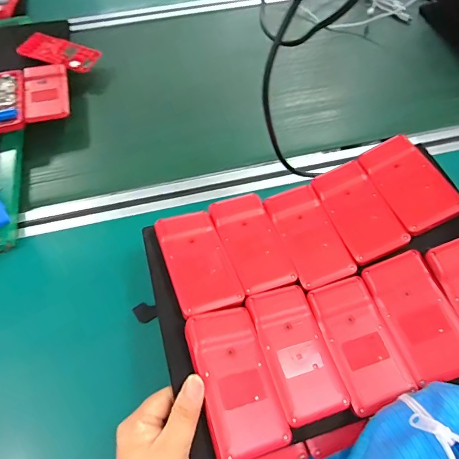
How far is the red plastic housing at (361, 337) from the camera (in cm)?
35.7
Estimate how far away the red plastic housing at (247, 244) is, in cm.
40.4
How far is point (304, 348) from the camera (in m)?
0.34
